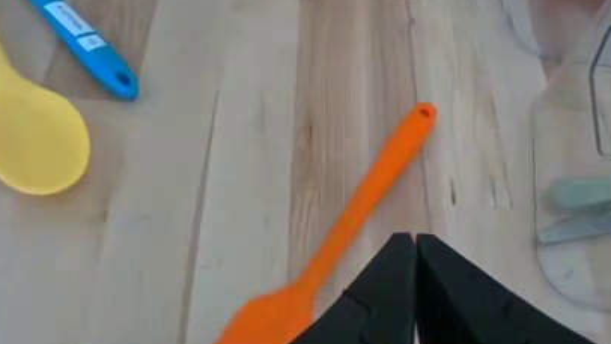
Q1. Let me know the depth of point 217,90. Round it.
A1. It's 11 in away.

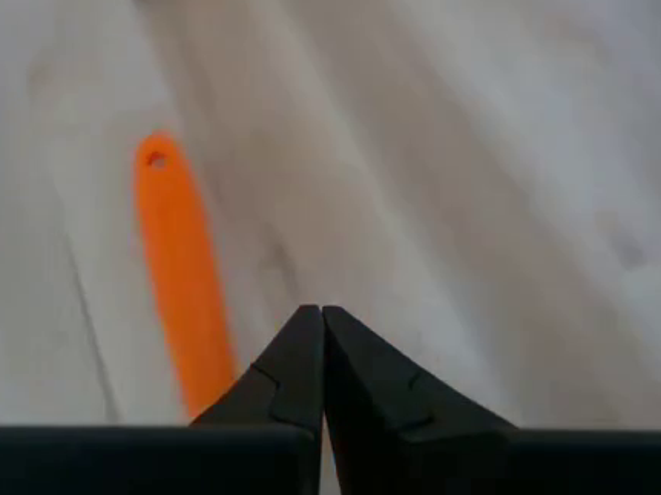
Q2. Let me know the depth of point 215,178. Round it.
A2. It's 6 in away.

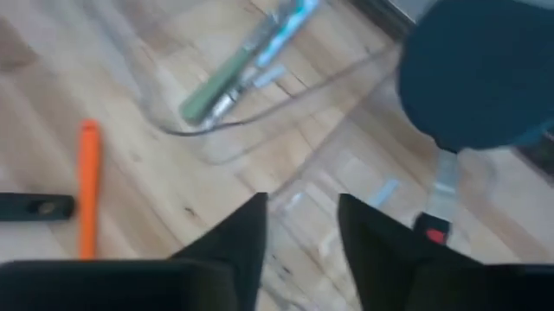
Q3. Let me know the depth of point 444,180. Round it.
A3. It's 11 in away.

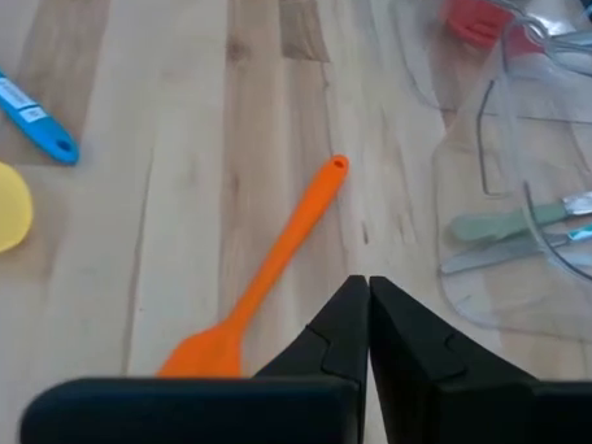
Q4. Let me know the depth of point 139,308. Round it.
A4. It's 9 in away.

